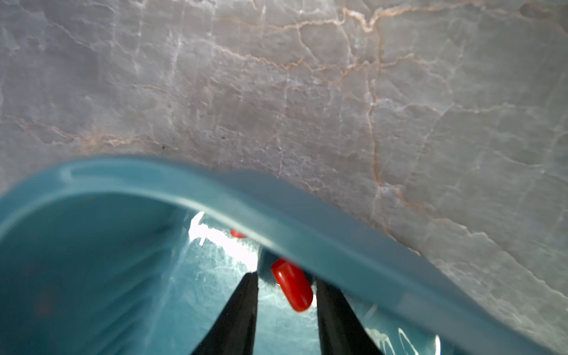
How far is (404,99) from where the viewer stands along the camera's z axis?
8.6 cm

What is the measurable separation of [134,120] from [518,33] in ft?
0.570

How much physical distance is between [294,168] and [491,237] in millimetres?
92

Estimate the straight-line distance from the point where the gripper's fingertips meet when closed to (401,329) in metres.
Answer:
0.060

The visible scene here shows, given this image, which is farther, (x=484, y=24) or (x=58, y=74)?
(x=58, y=74)

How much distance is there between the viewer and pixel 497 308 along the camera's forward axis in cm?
9.3

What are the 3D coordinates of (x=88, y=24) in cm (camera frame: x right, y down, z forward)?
(-10.0, -7.0, 10.1)

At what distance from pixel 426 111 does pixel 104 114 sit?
0.522ft

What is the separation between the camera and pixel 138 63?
10.0 centimetres

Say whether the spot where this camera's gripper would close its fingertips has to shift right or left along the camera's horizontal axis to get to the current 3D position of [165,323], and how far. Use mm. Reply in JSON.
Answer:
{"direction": "left", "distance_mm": 71}

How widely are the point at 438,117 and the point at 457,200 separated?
1.39 inches

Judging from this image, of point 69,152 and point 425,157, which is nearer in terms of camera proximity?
point 425,157

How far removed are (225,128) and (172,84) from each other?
3.3cm

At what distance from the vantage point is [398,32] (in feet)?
0.270

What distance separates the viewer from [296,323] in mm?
105

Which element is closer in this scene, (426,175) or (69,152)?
(426,175)

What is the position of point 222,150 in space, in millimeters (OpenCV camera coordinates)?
(-31, -11, 100)

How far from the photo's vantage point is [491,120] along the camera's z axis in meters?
0.082

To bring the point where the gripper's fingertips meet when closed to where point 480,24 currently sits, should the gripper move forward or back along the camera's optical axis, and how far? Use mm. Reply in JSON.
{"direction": "back", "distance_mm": 17}

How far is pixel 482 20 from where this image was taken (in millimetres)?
78

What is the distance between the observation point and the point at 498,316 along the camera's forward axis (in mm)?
93

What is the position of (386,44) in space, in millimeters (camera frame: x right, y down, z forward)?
(43, -50, 84)

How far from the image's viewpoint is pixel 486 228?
88 millimetres

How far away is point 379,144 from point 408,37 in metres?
0.042

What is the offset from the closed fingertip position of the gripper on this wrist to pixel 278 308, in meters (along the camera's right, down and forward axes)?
(-0.004, 0.016, 0.010)
